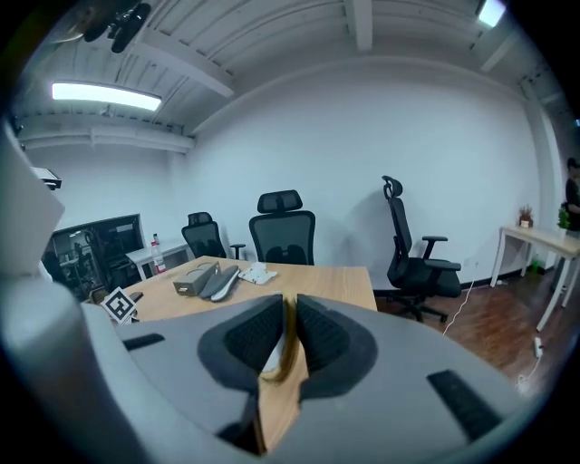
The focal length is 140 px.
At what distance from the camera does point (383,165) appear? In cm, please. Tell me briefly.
Looking through the camera, point (383,165) is about 106.0 centimetres away.
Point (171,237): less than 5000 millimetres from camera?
yes
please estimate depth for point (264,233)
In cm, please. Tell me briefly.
The depth of point (264,233) is 107.8 centimetres.
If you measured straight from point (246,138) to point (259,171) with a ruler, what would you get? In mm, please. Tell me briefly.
The straight-line distance between point (246,138) and point (259,171) is 512 millimetres.
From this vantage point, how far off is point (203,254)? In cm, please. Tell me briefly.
Point (203,254) sits 152.9 centimetres from the camera.
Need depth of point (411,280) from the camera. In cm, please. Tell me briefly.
The range from the camera to point (411,280) is 72.7 centimetres.
